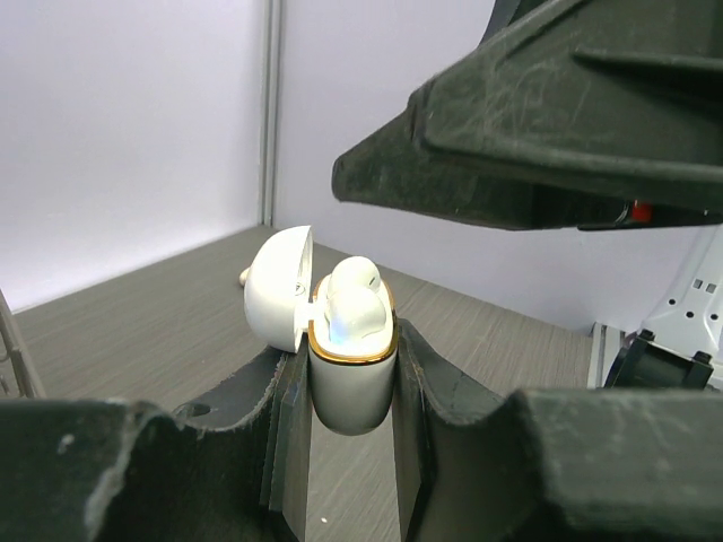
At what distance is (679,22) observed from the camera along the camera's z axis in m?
0.09

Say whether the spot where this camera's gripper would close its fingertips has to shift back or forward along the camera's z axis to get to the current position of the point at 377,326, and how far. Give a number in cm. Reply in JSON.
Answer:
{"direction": "back", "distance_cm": 3.9}

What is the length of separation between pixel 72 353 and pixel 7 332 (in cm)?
25.6

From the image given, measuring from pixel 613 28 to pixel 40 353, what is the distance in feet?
2.08

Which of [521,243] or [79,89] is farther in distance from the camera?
[521,243]

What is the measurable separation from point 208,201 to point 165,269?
0.613 feet

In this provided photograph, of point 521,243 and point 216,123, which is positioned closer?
point 521,243

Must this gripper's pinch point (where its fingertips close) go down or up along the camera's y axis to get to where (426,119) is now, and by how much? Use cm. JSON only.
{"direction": "up", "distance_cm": 4.5}

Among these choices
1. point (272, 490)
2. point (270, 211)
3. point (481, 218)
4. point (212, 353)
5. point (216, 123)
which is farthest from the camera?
point (270, 211)

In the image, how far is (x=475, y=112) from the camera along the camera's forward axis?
3.01 inches

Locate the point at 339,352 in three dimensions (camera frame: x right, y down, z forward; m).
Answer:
(-0.006, 0.019, 0.105)

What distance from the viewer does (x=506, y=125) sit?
78 mm

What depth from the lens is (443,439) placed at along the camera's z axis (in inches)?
2.22

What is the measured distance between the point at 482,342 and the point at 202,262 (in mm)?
501

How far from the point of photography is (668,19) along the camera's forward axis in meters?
0.09

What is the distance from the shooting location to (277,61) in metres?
0.89

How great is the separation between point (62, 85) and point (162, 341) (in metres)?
0.37

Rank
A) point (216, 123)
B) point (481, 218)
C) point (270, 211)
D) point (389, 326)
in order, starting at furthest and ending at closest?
point (270, 211) → point (216, 123) → point (481, 218) → point (389, 326)

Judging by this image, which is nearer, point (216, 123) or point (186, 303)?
point (186, 303)

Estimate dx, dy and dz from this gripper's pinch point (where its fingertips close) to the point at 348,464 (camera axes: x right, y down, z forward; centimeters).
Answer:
(-1.1, 17.2, 29.1)

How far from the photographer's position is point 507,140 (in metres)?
0.08

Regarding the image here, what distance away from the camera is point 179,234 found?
84.2cm

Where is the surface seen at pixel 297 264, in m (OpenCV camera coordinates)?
(-0.015, -0.002, 0.106)

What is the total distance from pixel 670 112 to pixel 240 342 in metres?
0.57

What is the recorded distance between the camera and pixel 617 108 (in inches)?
3.30

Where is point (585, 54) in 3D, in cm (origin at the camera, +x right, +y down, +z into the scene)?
(4.1, -4.1, 8.1)

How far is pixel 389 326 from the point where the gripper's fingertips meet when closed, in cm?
3.6
